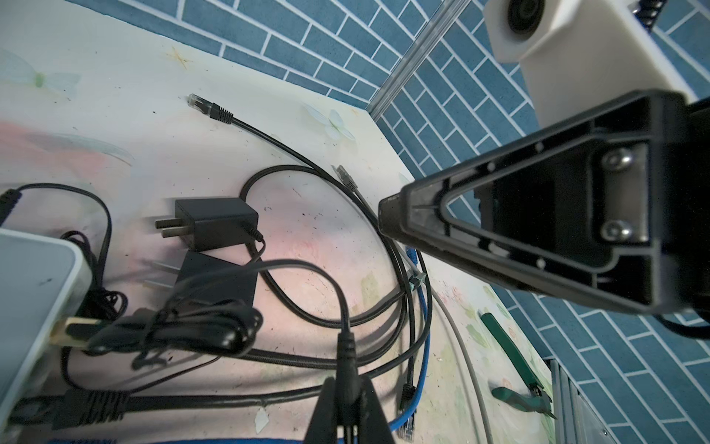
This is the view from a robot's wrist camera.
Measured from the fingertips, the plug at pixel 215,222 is 5.6 inches away.
